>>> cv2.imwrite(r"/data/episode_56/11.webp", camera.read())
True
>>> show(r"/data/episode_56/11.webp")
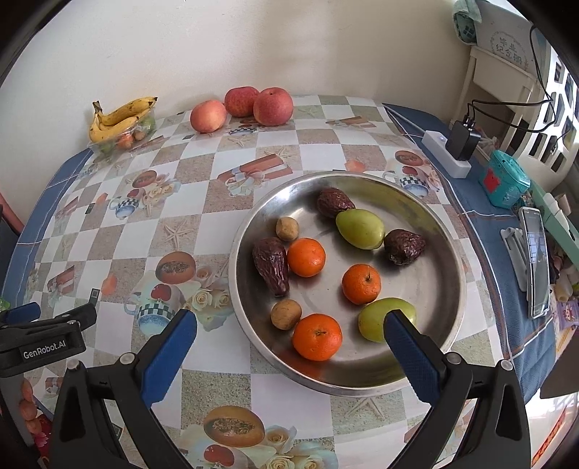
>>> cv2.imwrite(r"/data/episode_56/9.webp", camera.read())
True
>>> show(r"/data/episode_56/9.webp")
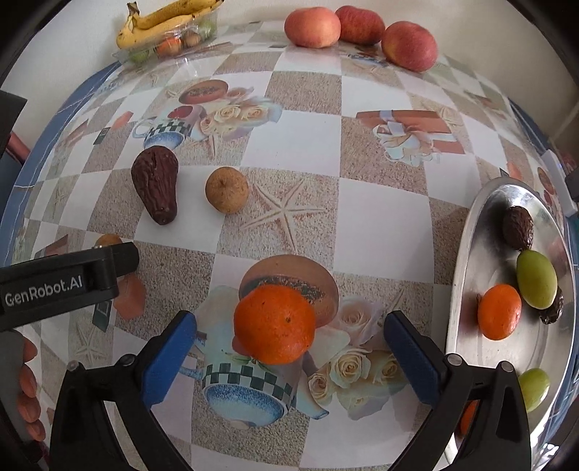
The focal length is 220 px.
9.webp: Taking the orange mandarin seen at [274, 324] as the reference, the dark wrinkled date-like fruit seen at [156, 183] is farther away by 0.029 metres.
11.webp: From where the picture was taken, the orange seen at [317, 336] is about 0.158 metres away.
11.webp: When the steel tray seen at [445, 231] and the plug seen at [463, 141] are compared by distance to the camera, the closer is the steel tray.
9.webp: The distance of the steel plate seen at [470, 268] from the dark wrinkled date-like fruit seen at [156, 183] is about 0.213 metres.
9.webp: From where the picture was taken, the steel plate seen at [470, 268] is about 0.115 metres away.
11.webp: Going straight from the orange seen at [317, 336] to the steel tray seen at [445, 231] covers 0.183 metres.
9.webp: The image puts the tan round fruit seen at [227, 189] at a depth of 0.113 metres.
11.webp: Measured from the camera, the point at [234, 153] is 0.321 metres away.
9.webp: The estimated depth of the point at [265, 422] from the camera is 0.096 metres.
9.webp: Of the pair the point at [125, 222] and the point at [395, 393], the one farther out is the point at [125, 222].
